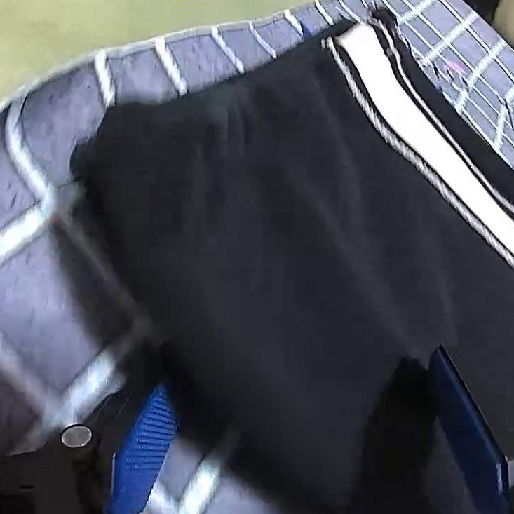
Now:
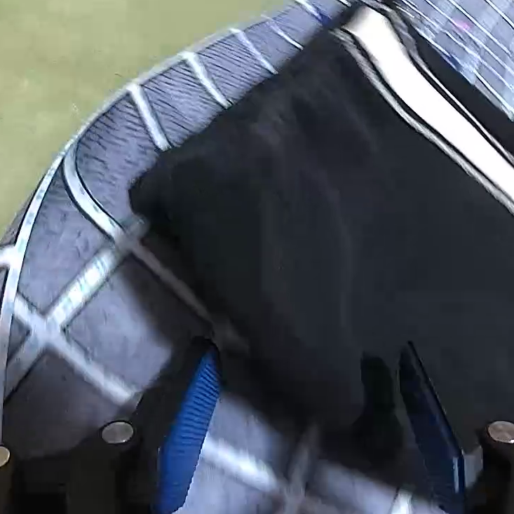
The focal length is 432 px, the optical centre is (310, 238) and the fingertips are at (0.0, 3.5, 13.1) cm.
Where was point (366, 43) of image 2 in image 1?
[350, 53]
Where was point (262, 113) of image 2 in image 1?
[224, 100]
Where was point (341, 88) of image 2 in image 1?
[315, 89]
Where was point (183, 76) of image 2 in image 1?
[149, 60]
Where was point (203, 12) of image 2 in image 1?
[184, 10]
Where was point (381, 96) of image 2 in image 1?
[360, 108]
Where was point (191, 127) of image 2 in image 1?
[148, 105]
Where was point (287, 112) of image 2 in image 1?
[251, 102]
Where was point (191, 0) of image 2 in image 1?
out of view
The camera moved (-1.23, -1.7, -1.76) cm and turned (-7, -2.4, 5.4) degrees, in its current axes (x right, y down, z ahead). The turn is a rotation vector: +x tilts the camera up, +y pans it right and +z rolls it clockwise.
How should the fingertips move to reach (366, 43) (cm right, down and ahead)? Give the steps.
In image 1: (350, 53)
Lens distortion: large, but it mostly cancels out here
Without the rotation = (350, 53) rotated by (7, 2.4, -5.4) degrees = (350, -18)
Parallax in y = -18 − 43 = -61 px
Pixels from centre = -18 − 238 = -256 px
Depth = (focal length × move down − pixels from centre × move ahead) / parallax = (432 × (-1.7) − (-256) × (-1.76)) / (-61) = (-734.4 − 450.56) / (-61) = -1184.96 / (-61) = 19.4 cm
Right of the camera ≈ 2.7 cm
Down from the camera ≈ -9.4 cm
Offset = (right, down, depth) − fingertips = (2.7, -9.4, 19.4) − (0.0, 3.5, 13.1) = (2.7, -12.9, 6.3) cm
Between the fingers? no
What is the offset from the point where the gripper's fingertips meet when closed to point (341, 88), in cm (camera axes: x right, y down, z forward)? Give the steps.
In image 1: (315, 89)
Lens distortion: small
Without the rotation = (315, 89) rotated by (7, 2.4, -5.4) degrees = (316, 26)
Parallax in y = 26 − 88 = -62 px
Pixels from centre = 26 − 238 = -212 px
Depth = (focal length × move down − pixels from centre × move ahead) / parallax = (432 × (-1.7) − (-212) × (-1.76)) / (-62) = (-734.4 − 373.12) / (-62) = -1107.52 / (-62) = 17.9 cm
Right of the camera ≈ 1.4 cm
Down from the camera ≈ -6.5 cm
Offset = (right, down, depth) − fingertips = (1.4, -6.5, 17.9) − (0.0, 3.5, 13.1) = (1.4, -10.0, 4.8) cm
Between the fingers? no
